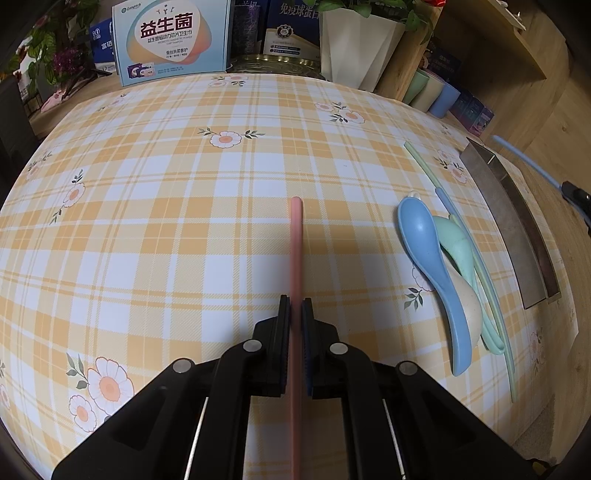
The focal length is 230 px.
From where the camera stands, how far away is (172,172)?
16.6 cm

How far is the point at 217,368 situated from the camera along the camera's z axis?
67mm

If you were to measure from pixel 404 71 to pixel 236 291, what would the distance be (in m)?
0.48

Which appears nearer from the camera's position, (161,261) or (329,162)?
(161,261)

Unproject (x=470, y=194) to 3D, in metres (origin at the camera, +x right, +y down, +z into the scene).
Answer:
(0.243, -0.070, 0.238)

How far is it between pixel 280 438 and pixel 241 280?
97 mm

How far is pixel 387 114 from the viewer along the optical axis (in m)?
0.30

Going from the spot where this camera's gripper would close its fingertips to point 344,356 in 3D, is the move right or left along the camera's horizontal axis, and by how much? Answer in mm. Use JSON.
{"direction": "right", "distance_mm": 19}

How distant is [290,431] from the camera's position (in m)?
0.09

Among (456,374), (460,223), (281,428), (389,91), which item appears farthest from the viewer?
(389,91)

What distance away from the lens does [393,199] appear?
0.19 meters

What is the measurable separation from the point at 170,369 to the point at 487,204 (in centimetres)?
38.8

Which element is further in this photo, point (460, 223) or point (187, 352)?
point (460, 223)

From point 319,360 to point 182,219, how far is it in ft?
0.42

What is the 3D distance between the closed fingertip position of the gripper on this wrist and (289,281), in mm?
15

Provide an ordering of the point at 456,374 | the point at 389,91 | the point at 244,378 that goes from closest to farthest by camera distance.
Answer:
the point at 244,378
the point at 456,374
the point at 389,91

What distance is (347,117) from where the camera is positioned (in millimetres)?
262

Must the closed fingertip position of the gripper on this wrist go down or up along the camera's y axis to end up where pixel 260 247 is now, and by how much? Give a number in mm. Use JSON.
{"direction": "up", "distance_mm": 34}

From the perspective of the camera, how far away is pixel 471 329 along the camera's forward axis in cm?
12.6

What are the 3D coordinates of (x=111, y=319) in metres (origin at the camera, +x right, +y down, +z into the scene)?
(-0.114, 0.046, 0.103)

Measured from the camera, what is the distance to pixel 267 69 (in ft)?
1.27

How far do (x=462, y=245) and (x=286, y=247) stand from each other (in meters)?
0.15

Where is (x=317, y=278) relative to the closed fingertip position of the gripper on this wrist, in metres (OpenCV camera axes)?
(0.015, -0.014, 0.012)

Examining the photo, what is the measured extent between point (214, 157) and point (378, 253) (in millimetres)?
159

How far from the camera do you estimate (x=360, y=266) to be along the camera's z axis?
0.15m

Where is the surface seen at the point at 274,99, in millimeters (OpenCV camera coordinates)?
(-25, -195, 257)

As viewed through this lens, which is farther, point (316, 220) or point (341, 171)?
point (341, 171)
